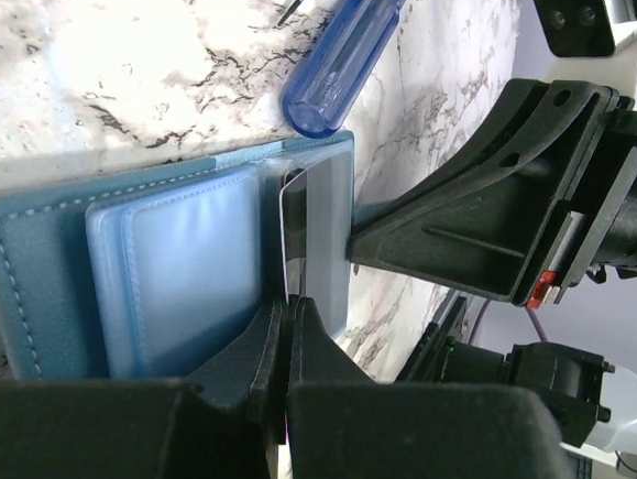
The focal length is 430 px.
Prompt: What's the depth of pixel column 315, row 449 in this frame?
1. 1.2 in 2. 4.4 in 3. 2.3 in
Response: 1

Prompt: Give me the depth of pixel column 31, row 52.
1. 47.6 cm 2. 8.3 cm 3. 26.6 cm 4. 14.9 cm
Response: 2

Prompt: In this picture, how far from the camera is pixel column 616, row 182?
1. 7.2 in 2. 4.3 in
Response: 1

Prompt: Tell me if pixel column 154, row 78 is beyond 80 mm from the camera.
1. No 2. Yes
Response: 2

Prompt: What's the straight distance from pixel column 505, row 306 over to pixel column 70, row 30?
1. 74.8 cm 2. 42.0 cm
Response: 1

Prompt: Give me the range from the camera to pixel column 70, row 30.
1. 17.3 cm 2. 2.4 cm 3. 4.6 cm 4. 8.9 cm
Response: 4

